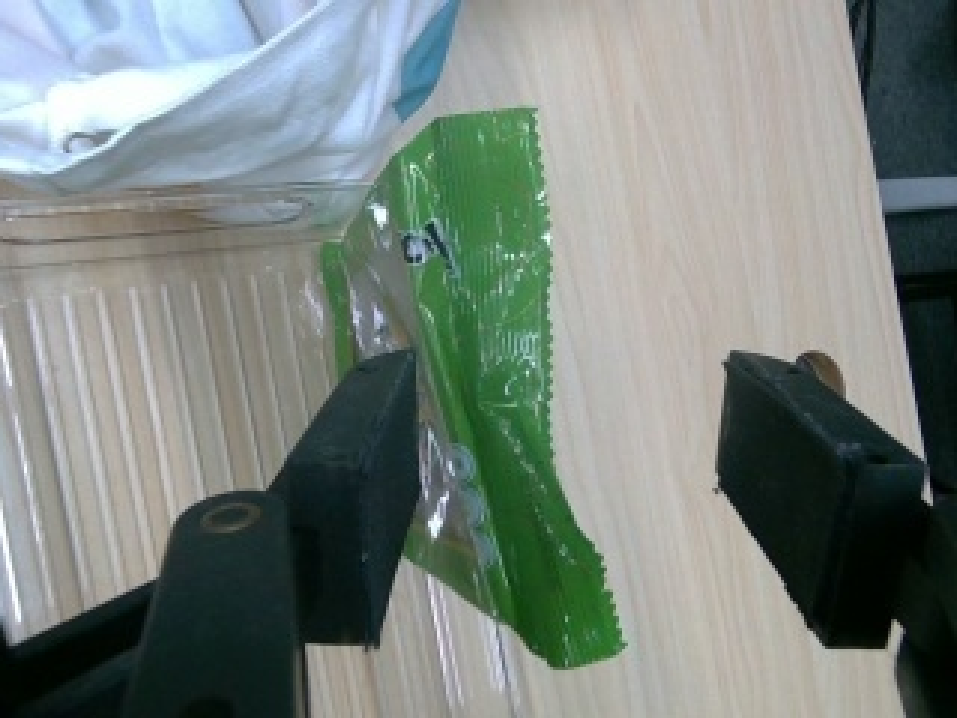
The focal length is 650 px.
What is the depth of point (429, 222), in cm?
13.5
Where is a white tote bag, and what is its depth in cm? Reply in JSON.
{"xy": [76, 97], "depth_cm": 16.5}
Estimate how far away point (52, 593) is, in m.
0.22
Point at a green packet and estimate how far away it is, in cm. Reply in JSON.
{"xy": [438, 267], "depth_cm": 13.6}
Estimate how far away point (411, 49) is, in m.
0.21
